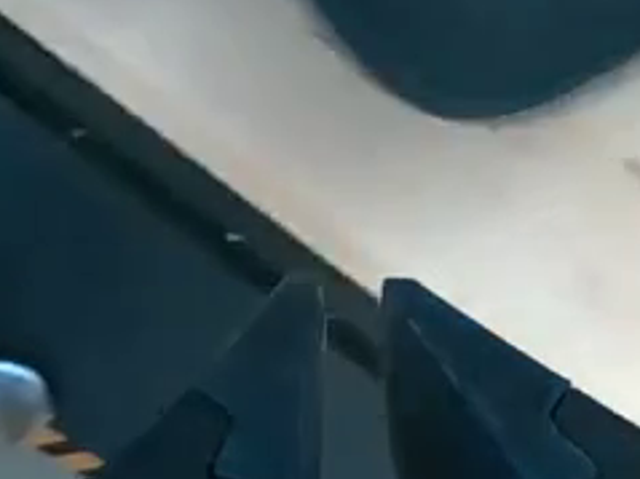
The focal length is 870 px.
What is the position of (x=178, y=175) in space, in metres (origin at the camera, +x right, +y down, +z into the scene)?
(-0.030, -0.014, 0.185)

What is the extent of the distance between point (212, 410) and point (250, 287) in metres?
0.117

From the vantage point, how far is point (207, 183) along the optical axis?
0.604 feet

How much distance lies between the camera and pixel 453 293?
0.183 meters

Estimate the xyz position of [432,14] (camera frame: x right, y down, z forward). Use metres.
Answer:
(0.021, -0.043, 0.164)

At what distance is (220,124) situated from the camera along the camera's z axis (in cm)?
18.0

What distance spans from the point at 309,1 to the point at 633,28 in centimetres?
6.1

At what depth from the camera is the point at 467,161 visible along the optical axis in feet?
0.573

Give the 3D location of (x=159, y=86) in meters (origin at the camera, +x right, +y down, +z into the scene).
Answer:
(-0.034, -0.032, 0.180)

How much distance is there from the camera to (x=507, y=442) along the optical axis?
69 mm

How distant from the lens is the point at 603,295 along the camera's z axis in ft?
0.585

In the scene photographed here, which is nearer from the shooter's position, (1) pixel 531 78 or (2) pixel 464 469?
(2) pixel 464 469

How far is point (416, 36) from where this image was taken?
166 mm

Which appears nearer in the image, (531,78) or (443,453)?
(443,453)

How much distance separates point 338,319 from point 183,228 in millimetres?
38

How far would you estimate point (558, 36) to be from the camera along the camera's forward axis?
160mm

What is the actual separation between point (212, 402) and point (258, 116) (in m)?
0.111

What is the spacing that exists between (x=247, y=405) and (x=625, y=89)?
0.396 feet

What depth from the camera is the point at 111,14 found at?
177 millimetres
